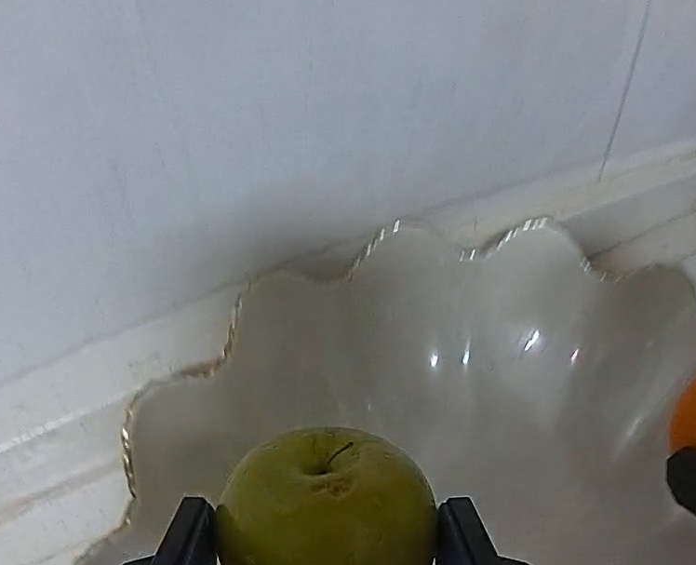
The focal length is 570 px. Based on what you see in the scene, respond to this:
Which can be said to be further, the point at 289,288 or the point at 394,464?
the point at 289,288

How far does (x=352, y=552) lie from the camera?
94mm

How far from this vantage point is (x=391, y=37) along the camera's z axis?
7.20 inches

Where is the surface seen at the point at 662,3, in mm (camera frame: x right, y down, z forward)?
(156, -145, 230)

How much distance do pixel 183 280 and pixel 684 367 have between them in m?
0.212

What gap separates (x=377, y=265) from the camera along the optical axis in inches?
9.02

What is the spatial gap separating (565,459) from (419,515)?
0.494 feet

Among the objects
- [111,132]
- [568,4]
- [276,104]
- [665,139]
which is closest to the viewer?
[111,132]

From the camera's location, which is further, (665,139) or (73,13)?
(665,139)

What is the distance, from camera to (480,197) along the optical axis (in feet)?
0.871

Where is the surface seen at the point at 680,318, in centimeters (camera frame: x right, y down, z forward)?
(14.5, 1.1, 21.9)

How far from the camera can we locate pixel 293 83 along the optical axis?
0.178m

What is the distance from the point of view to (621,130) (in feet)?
0.942

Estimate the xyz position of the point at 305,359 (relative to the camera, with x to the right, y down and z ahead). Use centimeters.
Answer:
(-1.6, 2.9, 21.6)

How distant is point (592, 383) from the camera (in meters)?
0.235

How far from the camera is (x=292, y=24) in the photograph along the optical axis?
6.40 inches

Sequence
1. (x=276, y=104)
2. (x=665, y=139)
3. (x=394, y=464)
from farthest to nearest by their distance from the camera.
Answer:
(x=665, y=139) > (x=276, y=104) > (x=394, y=464)

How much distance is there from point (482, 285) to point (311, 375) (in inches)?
3.21

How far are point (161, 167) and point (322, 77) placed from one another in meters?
0.060

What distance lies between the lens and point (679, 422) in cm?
15.1

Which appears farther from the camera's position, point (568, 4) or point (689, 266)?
point (689, 266)

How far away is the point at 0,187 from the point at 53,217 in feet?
0.070

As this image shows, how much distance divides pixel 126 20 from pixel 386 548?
0.143 meters
